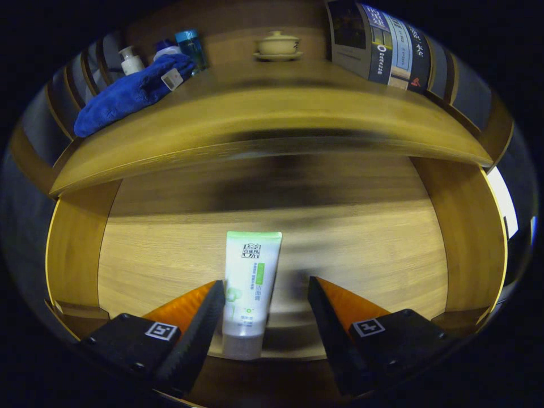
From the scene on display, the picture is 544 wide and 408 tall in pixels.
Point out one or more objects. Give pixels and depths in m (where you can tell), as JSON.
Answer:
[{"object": "open drawer", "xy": [380, 255], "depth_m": 0.164}, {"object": "countertop", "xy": [267, 122], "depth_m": 0.097}, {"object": "blue cloth", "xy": [125, 96]}, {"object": "lidded cup", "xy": [278, 45]}]

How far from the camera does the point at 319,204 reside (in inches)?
8.01

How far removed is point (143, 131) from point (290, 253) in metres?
0.19

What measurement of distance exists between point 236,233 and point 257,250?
30 millimetres

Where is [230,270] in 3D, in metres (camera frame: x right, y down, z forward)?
(-0.039, 0.071, 0.160)

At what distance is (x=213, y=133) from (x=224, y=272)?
14.8 cm

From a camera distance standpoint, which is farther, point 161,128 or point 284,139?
point 161,128

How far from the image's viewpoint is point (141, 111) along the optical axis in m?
0.15

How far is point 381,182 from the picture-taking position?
211mm

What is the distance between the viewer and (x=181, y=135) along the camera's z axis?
9.8cm

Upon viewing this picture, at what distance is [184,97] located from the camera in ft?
0.47

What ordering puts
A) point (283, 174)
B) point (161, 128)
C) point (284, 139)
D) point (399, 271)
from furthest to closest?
point (283, 174) → point (399, 271) → point (161, 128) → point (284, 139)

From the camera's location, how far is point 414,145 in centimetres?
8.5

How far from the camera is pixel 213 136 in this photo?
9.3cm

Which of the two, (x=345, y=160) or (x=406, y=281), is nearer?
(x=406, y=281)

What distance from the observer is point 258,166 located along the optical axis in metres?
0.24

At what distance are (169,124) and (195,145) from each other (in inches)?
2.02

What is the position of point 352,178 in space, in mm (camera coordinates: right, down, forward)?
(102, -38, 218)
